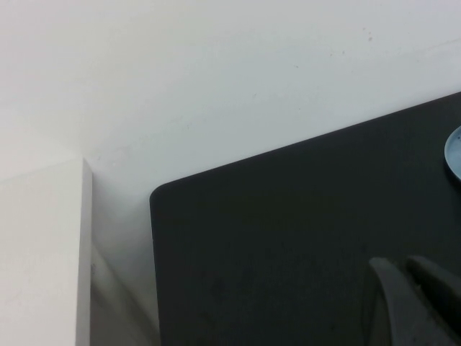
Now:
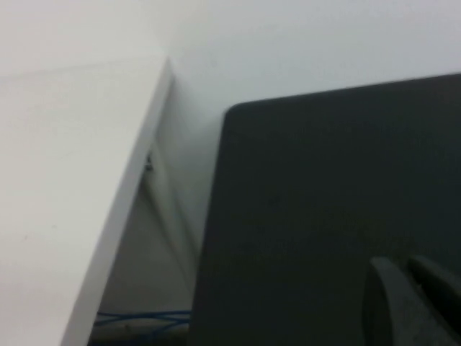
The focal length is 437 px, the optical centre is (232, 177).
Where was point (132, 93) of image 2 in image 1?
[58, 208]
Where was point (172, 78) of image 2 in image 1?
[92, 175]
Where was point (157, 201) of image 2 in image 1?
[98, 286]
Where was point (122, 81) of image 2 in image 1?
[43, 194]
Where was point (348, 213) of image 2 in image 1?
[279, 287]
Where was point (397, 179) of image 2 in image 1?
[312, 244]
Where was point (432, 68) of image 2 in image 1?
[320, 124]
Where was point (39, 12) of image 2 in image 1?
out of view
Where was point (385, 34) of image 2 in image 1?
[277, 107]
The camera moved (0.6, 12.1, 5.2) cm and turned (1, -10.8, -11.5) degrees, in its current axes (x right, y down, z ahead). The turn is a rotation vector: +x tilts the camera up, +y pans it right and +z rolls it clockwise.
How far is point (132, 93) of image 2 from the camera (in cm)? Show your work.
In image 1: (58, 208)
Lens distortion: small
Corrected for the turn = (58, 208) rotated by (-1, 10.8, 11.5) degrees = (144, 188)
Parallax in y = 188 - 93 = 95 px
Pixels from centre = 188 - 177 = 11 px
Depth = (focal length * move down - pixels from centre * move ahead) / parallax = (437 * 12.1 - 11 * 5.2) / 95 = (5287.7 - 57.2) / 95 = 5230.5 / 95 = 55.1 cm
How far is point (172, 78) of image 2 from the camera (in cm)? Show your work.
In image 1: (92, 175)
Lens distortion: small
Corrected for the turn = (92, 175) rotated by (-1, 10.8, 11.5) degrees = (180, 164)
Parallax in y = 164 - 78 = 86 px
Pixels from centre = 164 - 177 = -13 px
Depth = (focal length * move down - pixels from centre * move ahead) / parallax = (437 * 12.1 - (-13) * 5.2) / 86 = (5287.7 - (-67.6)) / 86 = 5355.3 / 86 = 62.3 cm
